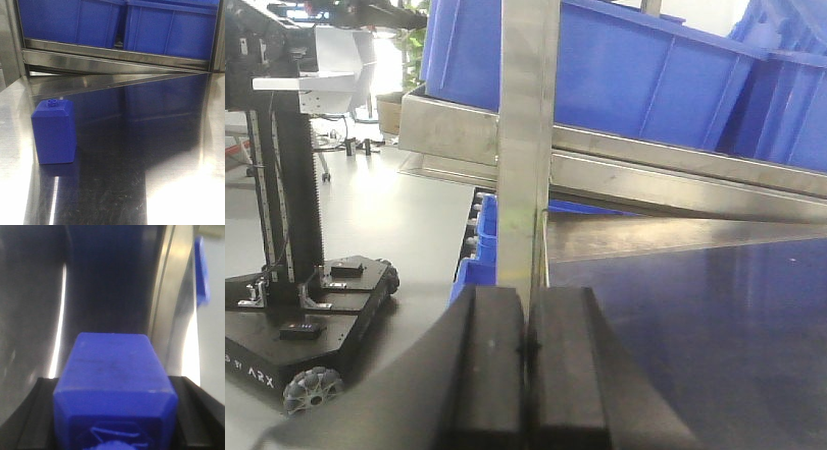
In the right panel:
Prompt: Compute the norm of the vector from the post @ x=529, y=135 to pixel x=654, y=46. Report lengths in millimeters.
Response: Roughly 232 mm in a straight line.

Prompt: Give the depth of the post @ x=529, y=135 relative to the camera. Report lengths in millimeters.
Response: 573 mm, roughly.

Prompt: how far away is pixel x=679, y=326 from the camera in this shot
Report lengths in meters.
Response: About 0.397 m.

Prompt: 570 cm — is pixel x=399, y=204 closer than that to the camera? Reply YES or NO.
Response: YES

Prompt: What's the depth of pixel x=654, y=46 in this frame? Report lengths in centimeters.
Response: Somewhere near 66.7 cm.

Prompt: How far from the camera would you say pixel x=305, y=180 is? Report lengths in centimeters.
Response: Looks like 135.2 cm.

